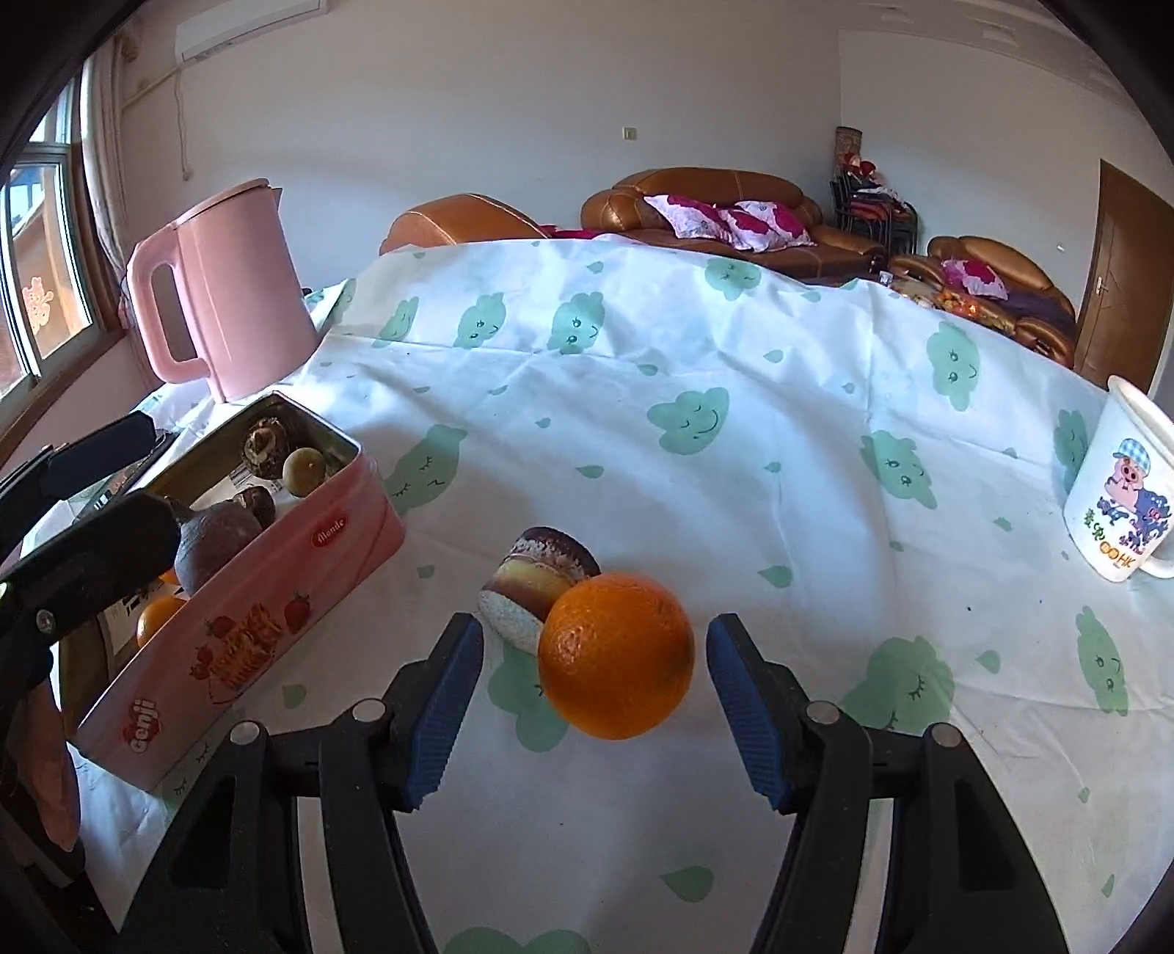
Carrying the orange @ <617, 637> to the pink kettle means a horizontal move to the left in the frame.
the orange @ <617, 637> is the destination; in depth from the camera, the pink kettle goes closer
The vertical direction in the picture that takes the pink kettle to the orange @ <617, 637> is down.
